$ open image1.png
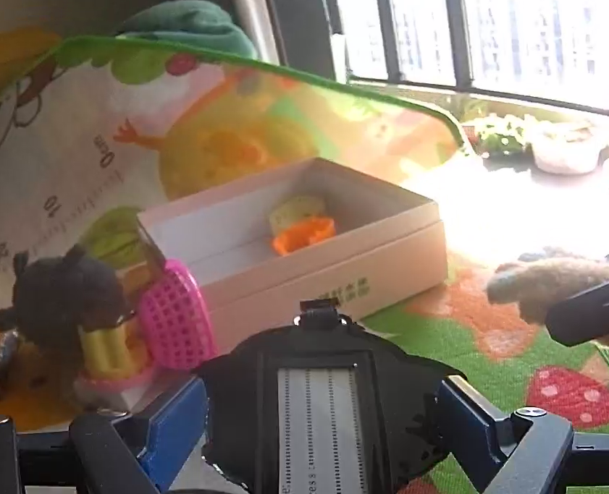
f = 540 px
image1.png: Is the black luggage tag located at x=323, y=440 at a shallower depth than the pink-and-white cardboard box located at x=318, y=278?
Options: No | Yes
Yes
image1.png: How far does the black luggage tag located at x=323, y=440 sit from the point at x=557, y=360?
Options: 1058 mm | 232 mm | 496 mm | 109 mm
232 mm
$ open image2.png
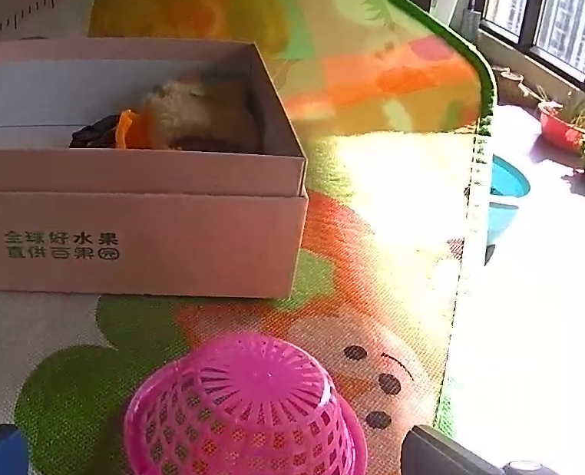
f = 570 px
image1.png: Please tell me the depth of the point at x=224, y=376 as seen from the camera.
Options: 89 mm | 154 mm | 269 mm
154 mm
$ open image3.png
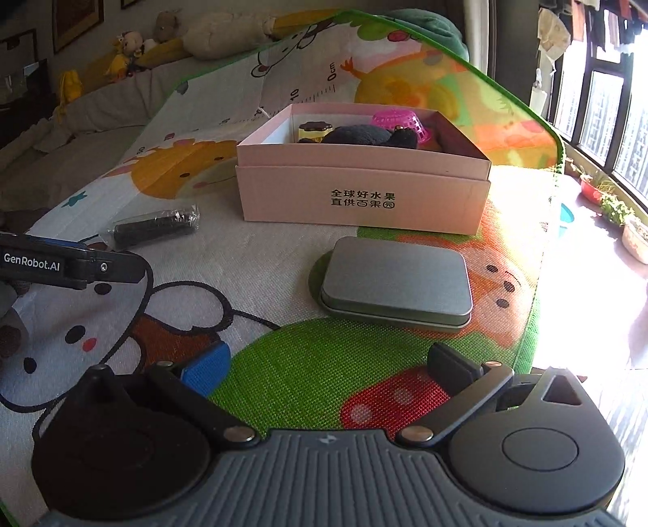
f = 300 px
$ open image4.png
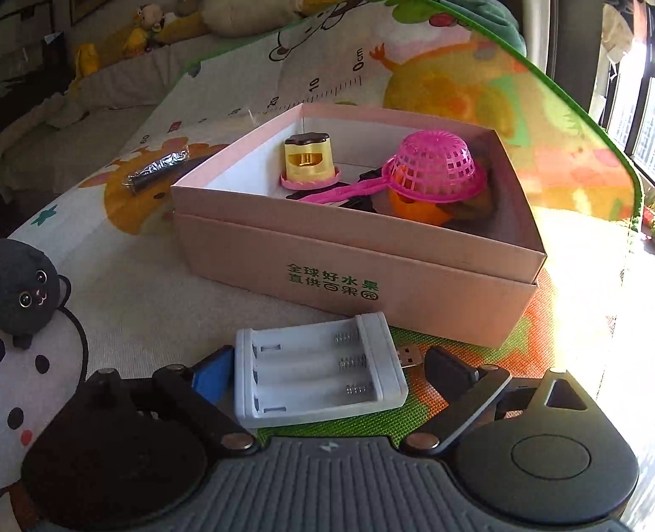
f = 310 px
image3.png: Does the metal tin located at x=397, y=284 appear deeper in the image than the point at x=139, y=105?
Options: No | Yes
No
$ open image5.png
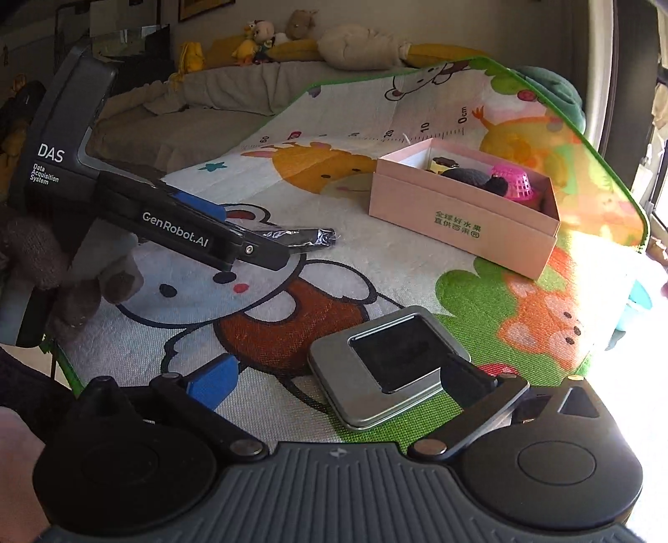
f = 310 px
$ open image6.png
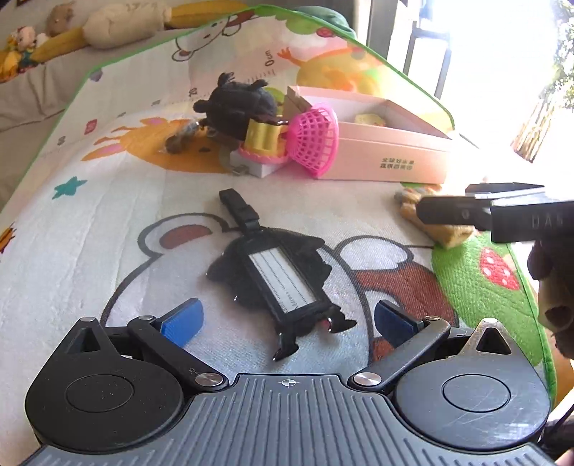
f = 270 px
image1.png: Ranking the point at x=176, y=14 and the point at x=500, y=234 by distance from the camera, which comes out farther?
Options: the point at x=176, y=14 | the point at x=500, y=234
the point at x=176, y=14
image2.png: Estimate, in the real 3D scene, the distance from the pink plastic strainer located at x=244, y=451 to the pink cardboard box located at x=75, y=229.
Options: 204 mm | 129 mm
129 mm
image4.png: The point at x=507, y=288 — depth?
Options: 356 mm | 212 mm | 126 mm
126 mm
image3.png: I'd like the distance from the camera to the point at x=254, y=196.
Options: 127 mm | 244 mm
244 mm
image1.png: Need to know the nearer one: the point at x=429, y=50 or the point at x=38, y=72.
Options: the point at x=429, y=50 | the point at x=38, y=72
the point at x=38, y=72
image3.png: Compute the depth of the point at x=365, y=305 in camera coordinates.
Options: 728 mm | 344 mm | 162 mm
162 mm
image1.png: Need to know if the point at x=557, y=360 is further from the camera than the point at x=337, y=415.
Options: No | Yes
Yes
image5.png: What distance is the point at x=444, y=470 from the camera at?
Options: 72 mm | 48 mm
48 mm
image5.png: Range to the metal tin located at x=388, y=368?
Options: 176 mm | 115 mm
176 mm
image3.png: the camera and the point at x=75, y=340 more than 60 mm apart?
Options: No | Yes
Yes
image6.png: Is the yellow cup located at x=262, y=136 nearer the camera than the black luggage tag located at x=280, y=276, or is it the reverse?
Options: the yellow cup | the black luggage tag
the black luggage tag
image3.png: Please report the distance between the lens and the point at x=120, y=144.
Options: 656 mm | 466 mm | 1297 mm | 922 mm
922 mm
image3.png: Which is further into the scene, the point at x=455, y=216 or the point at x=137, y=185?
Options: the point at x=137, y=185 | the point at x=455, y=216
the point at x=137, y=185
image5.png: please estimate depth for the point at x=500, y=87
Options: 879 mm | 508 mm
508 mm
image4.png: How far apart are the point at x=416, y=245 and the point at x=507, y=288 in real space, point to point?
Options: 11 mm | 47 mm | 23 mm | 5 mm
47 mm
